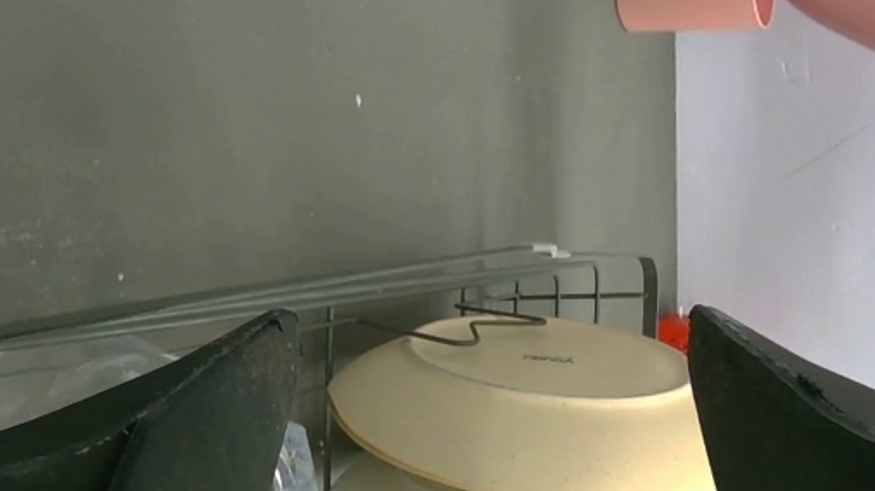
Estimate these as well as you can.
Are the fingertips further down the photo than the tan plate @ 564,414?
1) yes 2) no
2

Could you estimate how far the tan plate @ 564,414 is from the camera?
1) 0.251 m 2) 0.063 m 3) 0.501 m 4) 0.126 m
1

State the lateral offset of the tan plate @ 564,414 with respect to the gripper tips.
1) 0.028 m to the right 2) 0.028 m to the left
1

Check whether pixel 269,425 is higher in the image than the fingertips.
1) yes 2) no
2

